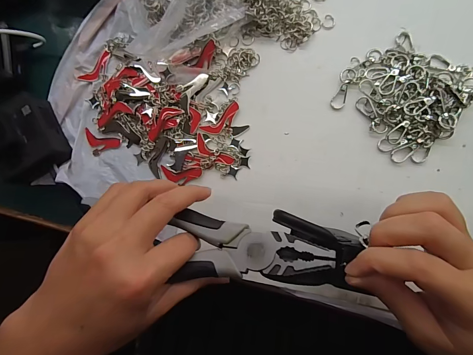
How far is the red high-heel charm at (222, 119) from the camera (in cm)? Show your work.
Endpoints: (201, 131), (238, 104)
Physical span: about 4.7 cm
Span in the image = sqrt((238 - 201)^2 + (131 - 104)^2) = 46 px
Focal length: about 290 px
Distance from the camera = focal length * physical span / span in the image = 290 * 4.7 / 46 = 29.6 cm
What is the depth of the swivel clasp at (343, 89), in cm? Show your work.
Endpoints: (351, 67), (334, 109)
Physical span: about 4.4 cm
Span in the image = sqrt((351 - 334)^2 + (109 - 67)^2) = 45 px
Distance from the camera = focal length * physical span / span in the image = 290 * 4.4 / 45 = 28.4 cm
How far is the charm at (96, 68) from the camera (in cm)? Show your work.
Endpoints: (80, 80), (109, 52)
Physical span: about 4.7 cm
Span in the image = sqrt((109 - 80)^2 + (80 - 52)^2) = 40 px
Distance from the camera = focal length * physical span / span in the image = 290 * 4.7 / 40 = 34.1 cm
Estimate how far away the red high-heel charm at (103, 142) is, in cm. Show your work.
Endpoints: (85, 132), (121, 144)
Physical span: about 4.3 cm
Span in the image = sqrt((121 - 85)^2 + (144 - 132)^2) = 38 px
Distance from the camera = focal length * physical span / span in the image = 290 * 4.3 / 38 = 32.8 cm
